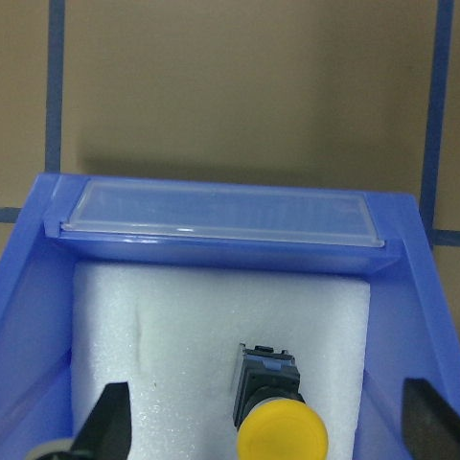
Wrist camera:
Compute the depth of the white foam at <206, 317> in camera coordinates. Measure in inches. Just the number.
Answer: 10.2
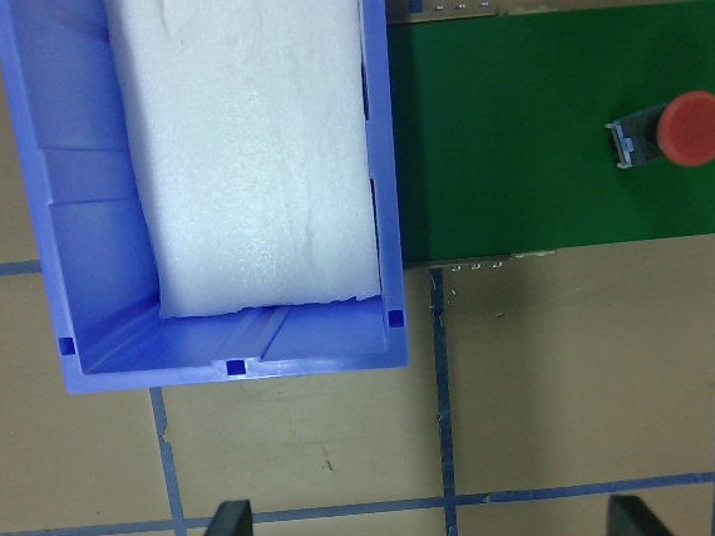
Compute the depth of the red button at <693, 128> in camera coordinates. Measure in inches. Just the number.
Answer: 13.3
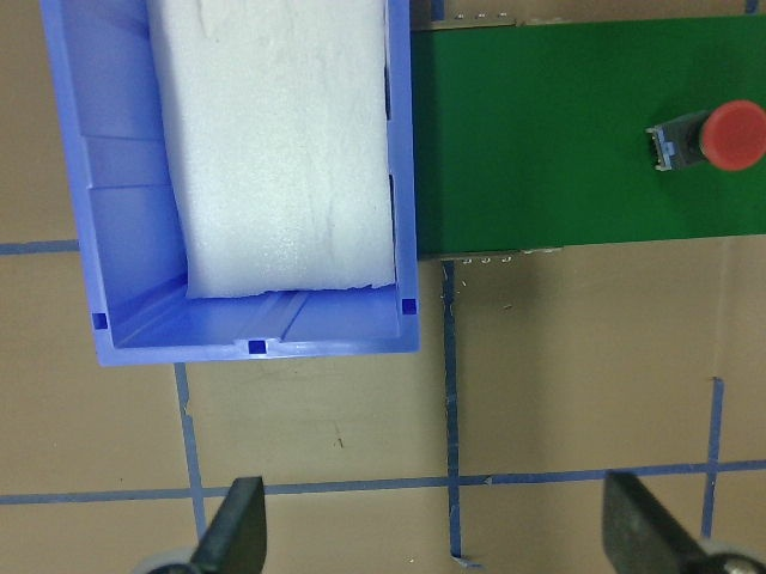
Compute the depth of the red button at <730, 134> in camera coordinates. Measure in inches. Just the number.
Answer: 13.0
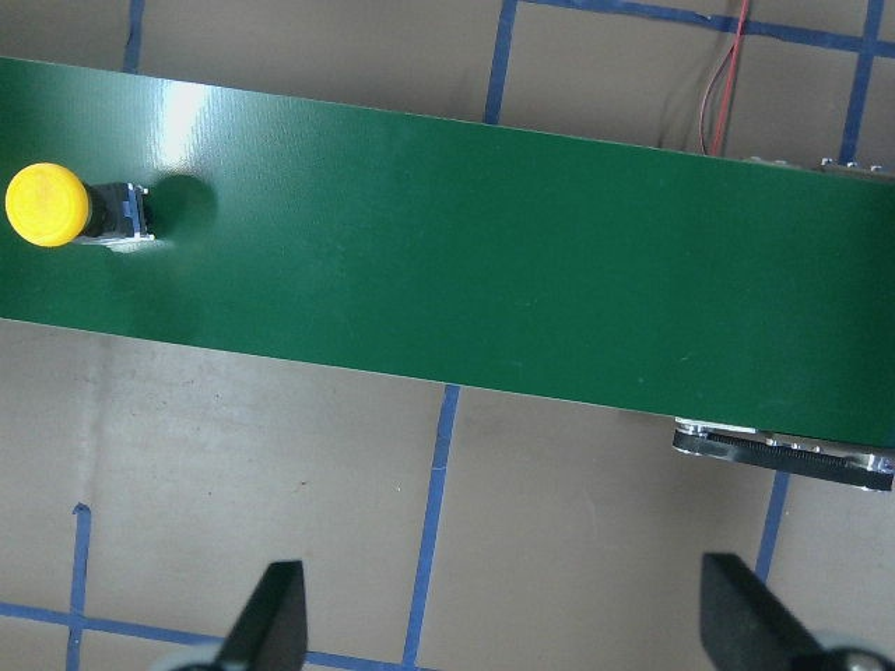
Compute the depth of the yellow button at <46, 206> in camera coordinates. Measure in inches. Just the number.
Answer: 12.2
